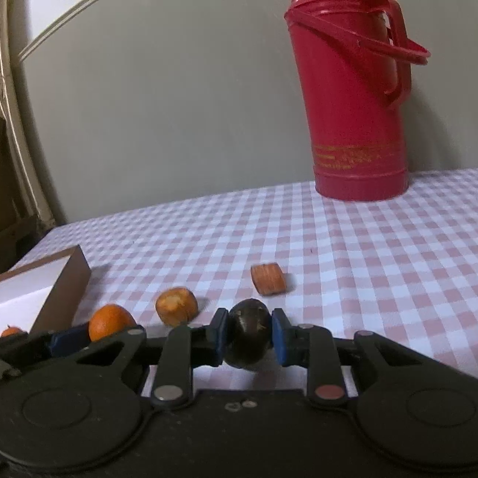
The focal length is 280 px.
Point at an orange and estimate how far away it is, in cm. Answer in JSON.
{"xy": [110, 319], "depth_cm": 16.3}
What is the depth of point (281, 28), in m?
0.352
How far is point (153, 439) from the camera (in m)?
0.041
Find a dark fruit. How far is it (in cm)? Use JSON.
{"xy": [249, 322], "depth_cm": 12.6}
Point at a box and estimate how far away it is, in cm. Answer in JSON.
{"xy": [39, 296], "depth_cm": 29.7}
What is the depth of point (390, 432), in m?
0.040
